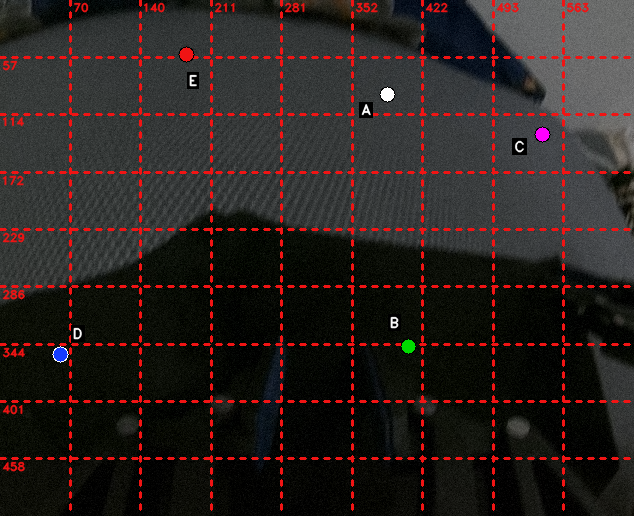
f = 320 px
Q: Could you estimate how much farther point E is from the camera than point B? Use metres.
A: 0.082 m
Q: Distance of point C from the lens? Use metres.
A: 0.404 m
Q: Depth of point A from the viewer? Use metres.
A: 0.275 m
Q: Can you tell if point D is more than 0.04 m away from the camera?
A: Yep
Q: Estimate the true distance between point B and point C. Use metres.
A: 0.494 m
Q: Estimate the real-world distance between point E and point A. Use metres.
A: 0.196 m
